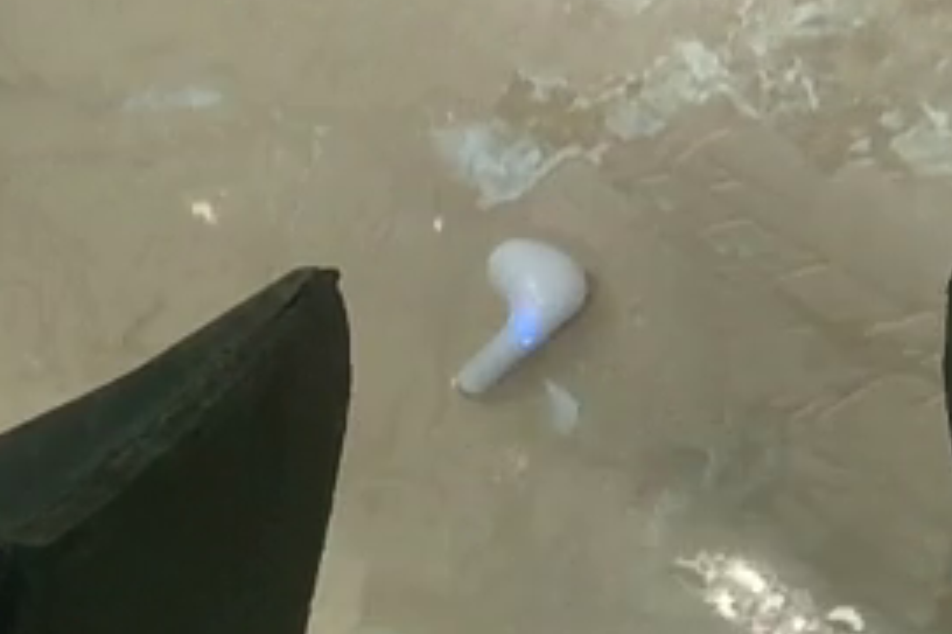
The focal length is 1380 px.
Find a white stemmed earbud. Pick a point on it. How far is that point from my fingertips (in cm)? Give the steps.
Where the fingertips would meet: at (641, 299), depth ≈ 14.9 cm
White stemmed earbud: at (523, 306), depth ≈ 24.3 cm
Forward = object depth − fingertip depth = 24.3 − 14.9 = 9.4 cm
Right of the fingertips ≈ -2.2 cm
Down from the fingertips ≈ 1.3 cm
Total distance = √(forward² + right² + down²) = √(9.4² + (-2.2)² + 1.3²) = 9.7 cm
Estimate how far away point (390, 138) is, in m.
0.264
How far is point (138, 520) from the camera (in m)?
0.089
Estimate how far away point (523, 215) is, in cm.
25.6
